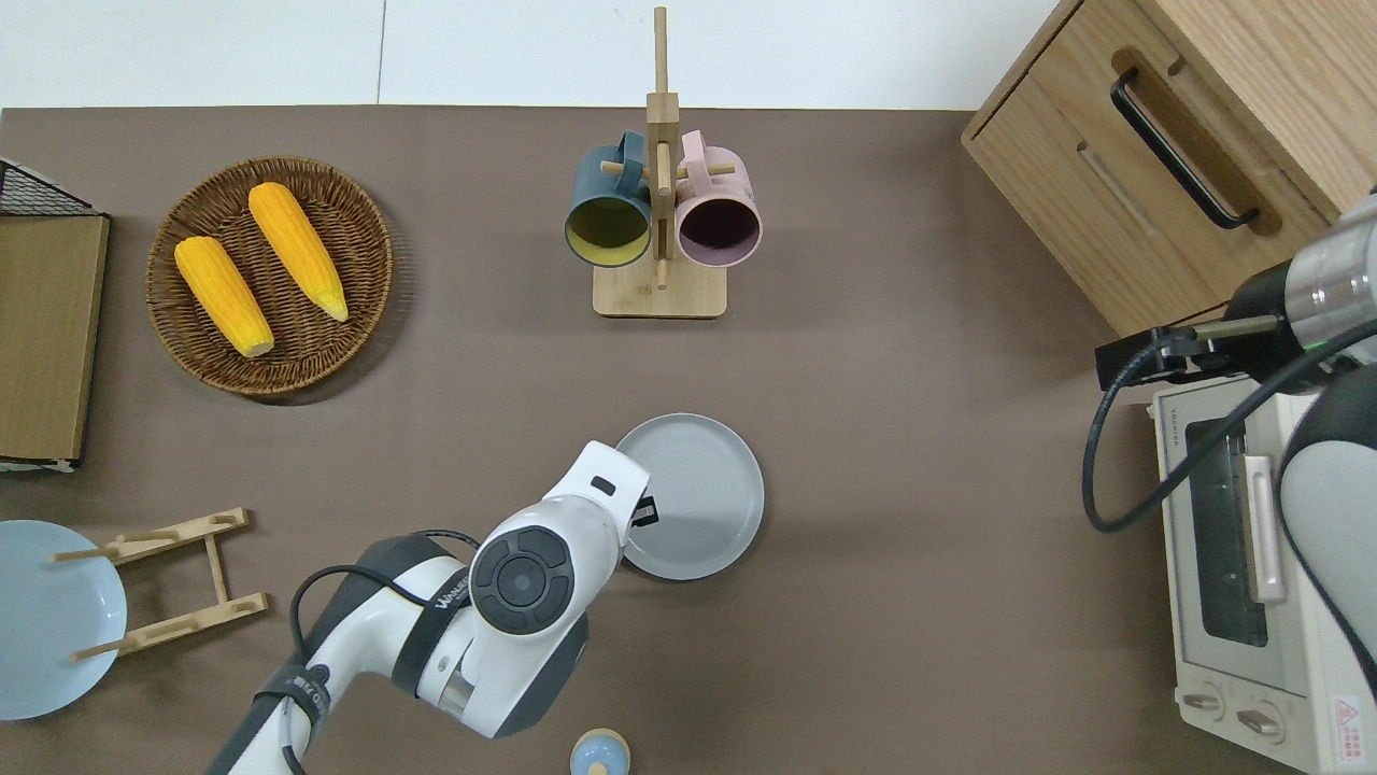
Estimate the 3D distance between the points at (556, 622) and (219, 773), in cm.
20.0
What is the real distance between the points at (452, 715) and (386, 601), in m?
0.095
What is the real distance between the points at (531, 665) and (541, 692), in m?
0.026
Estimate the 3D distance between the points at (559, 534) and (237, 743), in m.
0.218
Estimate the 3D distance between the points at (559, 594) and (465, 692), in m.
0.108
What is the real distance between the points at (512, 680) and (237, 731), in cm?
16.4
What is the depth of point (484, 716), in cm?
52.5
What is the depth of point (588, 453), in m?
0.649
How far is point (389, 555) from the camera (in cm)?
54.9
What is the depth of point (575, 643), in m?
0.544
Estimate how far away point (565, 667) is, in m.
0.541
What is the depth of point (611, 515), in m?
0.634
